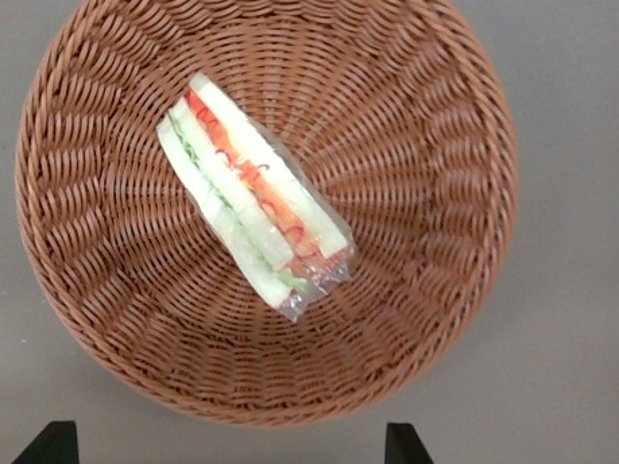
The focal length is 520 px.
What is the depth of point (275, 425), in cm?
34.3
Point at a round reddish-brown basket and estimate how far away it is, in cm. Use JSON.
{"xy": [420, 95], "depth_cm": 32.3}
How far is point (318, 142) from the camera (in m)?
0.334
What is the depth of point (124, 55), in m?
0.311
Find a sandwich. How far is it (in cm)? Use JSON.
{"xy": [251, 211], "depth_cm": 25.6}
